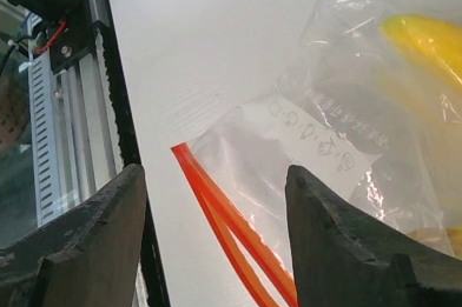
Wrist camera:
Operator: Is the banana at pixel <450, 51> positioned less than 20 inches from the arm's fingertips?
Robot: Yes
